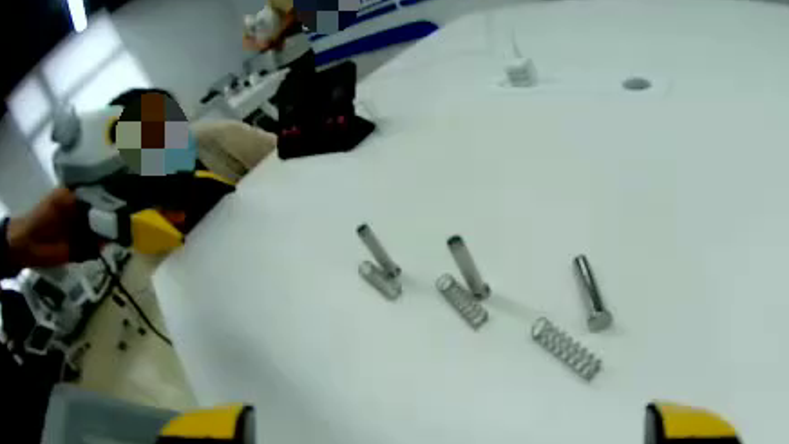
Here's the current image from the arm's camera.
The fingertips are 98 millimeters off the table.
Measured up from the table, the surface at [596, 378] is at 0 millimeters.
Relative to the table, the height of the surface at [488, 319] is 0 millimeters.
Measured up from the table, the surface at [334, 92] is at 86 millimeters.
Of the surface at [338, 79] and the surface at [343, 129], the surface at [343, 129] is lower.
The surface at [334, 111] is 59 millimeters above the table.
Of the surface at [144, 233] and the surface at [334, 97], the surface at [144, 233] is higher.
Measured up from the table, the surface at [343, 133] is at 26 millimeters.
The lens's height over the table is 221 millimeters.
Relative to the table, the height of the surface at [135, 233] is 169 millimeters.
